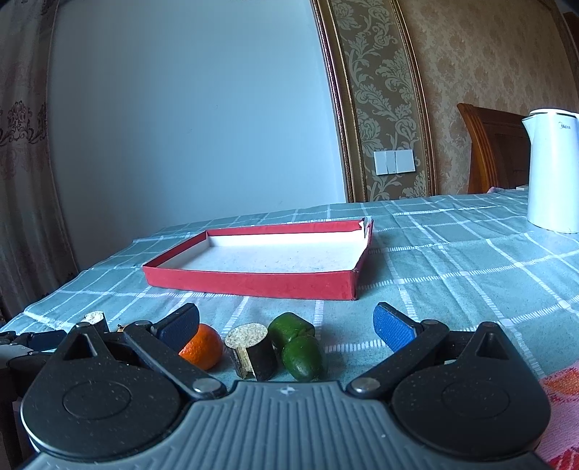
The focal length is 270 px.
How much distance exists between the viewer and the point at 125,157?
89.6 cm

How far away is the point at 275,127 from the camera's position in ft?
3.051

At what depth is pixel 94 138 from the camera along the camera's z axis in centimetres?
85.3

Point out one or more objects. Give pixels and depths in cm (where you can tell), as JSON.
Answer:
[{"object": "stub", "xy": [251, 351], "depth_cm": 17.7}, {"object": "tray", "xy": [253, 280], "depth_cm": 30.3}, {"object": "white kettle", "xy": [553, 170]}]

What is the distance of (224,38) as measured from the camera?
0.815m

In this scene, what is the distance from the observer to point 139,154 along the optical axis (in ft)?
2.959

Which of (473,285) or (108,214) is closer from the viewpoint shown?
(473,285)

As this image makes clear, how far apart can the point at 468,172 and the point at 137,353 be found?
1363 millimetres

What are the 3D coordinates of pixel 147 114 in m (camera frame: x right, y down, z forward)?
(-0.537, -0.492, 0.866)

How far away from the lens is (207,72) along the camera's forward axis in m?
0.849

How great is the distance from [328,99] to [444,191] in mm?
636

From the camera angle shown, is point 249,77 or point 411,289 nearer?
point 411,289

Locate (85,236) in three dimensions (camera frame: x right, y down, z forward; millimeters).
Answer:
(-878, -24, 947)

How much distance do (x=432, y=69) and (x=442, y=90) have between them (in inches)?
4.19

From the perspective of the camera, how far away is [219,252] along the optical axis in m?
0.484

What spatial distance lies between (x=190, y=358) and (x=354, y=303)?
0.551 feet

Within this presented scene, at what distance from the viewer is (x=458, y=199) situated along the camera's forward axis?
0.625 metres

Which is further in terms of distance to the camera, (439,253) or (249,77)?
(249,77)
